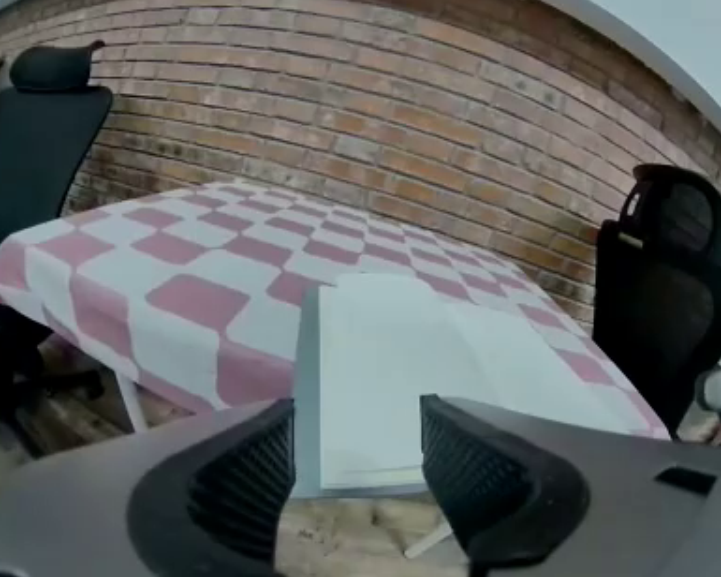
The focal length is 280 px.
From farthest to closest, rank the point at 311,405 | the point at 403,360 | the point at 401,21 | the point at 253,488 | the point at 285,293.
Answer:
1. the point at 401,21
2. the point at 285,293
3. the point at 403,360
4. the point at 311,405
5. the point at 253,488

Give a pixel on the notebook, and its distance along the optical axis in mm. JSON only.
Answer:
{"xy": [382, 371], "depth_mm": 212}

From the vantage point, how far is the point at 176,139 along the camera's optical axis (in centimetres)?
68.9

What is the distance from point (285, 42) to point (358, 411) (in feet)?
2.721

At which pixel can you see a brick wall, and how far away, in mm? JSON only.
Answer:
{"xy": [382, 115], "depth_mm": 624}

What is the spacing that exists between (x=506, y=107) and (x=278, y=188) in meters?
0.639

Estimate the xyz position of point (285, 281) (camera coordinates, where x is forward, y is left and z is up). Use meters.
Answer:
(0.302, 0.082, 0.007)

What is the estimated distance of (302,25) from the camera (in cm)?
53.6

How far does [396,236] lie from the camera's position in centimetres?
59.3

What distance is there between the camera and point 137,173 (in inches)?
29.23

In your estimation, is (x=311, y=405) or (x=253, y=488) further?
(x=311, y=405)

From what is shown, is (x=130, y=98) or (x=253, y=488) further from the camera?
(x=130, y=98)

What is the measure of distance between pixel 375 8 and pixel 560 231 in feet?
2.560

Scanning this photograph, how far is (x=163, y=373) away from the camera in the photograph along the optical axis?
211 millimetres

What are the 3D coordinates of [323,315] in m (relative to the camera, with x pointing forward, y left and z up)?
(0.257, 0.034, -0.025)

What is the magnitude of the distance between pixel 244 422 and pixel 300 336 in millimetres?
152

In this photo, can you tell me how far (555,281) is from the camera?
76.3 cm

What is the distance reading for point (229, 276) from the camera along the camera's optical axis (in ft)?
0.910

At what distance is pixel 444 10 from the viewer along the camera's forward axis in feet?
1.606
